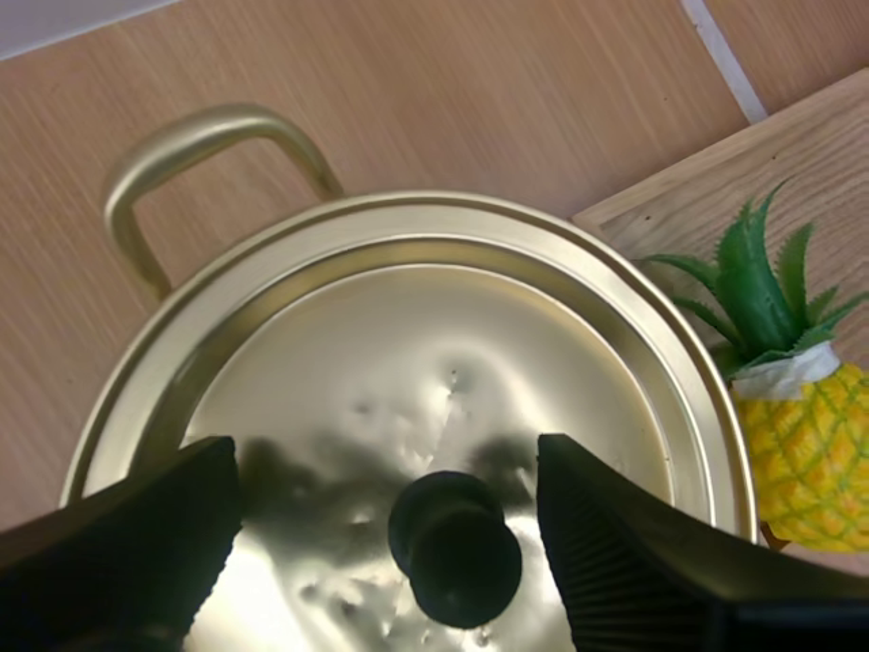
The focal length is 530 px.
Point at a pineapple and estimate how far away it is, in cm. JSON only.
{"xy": [801, 401], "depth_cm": 17.3}
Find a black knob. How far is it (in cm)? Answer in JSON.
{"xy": [454, 546], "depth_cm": 10.1}
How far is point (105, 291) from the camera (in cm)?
18.8
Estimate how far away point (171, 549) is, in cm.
8.9
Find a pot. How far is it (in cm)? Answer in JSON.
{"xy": [390, 338], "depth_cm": 13.3}
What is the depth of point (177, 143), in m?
0.110
